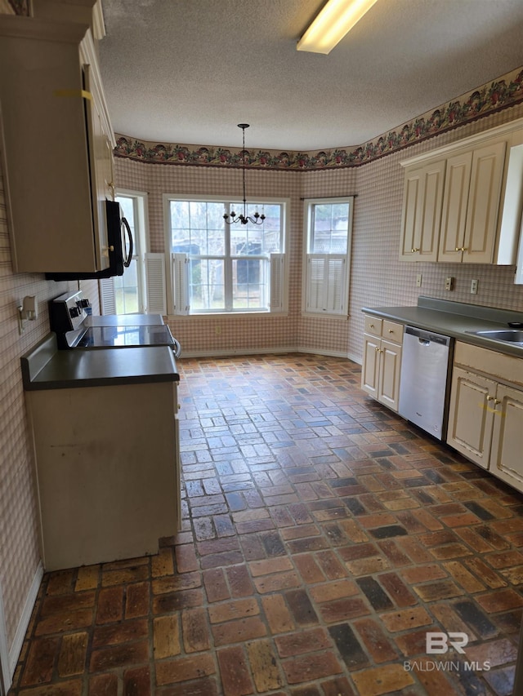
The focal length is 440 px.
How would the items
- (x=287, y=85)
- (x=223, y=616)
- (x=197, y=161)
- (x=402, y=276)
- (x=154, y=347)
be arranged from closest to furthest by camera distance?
(x=223, y=616)
(x=154, y=347)
(x=287, y=85)
(x=402, y=276)
(x=197, y=161)

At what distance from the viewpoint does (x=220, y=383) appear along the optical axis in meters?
4.82

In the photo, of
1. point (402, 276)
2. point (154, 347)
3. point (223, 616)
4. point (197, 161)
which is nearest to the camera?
point (223, 616)

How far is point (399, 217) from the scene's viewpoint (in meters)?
4.69

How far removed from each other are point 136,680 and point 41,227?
5.51 feet

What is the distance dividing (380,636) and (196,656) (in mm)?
688

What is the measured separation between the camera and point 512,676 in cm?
150

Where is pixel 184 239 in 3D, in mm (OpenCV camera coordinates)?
(-1009, -1421, 5750)

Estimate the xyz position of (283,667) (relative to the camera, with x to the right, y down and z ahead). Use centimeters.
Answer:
(8, 112, 154)

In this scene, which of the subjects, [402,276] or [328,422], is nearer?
[328,422]

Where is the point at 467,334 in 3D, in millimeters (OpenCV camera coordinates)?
(1348, -85, 2873)

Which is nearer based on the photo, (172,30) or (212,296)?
(172,30)

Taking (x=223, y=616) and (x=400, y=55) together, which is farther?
(x=400, y=55)

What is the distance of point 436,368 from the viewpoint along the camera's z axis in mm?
3182

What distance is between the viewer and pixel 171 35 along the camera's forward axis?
270cm

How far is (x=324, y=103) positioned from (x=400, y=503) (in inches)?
131

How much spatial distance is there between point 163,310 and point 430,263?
10.7 ft

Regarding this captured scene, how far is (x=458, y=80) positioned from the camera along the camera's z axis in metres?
3.37

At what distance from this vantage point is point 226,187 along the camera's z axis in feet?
18.7

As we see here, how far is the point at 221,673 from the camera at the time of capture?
152 cm

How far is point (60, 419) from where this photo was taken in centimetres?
188

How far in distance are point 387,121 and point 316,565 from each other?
4217 millimetres

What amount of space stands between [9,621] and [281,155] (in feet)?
18.4
